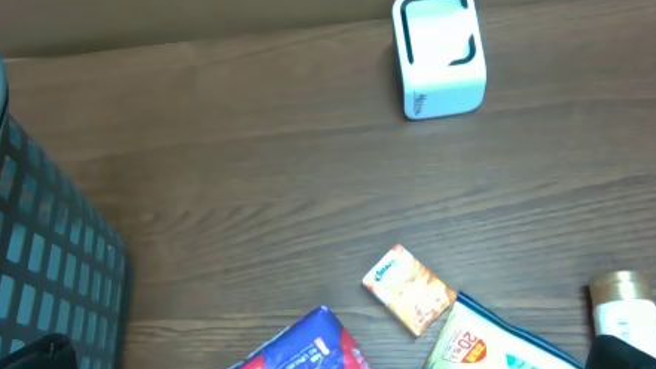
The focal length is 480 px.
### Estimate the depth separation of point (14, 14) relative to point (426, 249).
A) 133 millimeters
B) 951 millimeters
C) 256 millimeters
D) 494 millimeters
A

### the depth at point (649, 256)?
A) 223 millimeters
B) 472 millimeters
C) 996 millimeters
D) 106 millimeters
B

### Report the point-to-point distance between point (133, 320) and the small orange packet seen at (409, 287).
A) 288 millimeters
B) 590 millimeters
A

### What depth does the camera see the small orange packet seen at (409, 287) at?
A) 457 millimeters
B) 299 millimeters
A

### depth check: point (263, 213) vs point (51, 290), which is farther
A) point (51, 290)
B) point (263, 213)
B

